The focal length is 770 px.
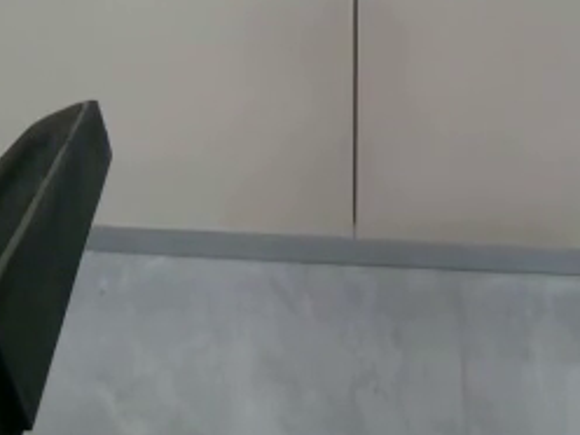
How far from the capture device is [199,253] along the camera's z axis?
92.3 cm

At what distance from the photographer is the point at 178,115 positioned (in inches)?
27.95

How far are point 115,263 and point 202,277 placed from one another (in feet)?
0.36

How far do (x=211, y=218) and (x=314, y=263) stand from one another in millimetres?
158

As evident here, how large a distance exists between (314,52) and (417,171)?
16.8cm

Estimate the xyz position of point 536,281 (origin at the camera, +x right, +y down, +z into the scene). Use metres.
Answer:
(0.287, 0.074, 0.883)

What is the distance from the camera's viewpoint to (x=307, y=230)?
813 mm

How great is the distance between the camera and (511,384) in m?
0.81

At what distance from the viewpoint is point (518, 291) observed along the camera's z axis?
875 mm

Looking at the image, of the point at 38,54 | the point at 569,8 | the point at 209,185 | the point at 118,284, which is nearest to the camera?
the point at 569,8

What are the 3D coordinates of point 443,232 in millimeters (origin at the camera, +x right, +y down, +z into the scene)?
(160, 15, 796)

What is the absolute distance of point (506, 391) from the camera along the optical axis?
803 mm

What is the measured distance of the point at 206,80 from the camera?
0.68 m

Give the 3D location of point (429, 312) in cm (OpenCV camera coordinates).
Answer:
(15.6, 10.5, 86.4)

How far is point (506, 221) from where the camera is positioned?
774mm

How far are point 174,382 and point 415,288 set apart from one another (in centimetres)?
28.7

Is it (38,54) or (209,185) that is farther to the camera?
(209,185)

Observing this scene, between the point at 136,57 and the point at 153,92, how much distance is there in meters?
0.04

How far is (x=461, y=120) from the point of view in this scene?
0.68 metres

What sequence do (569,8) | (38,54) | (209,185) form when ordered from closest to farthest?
(569,8)
(38,54)
(209,185)

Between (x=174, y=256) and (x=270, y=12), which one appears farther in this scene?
(x=174, y=256)

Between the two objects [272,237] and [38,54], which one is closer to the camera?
[38,54]

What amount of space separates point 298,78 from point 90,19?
0.18 m
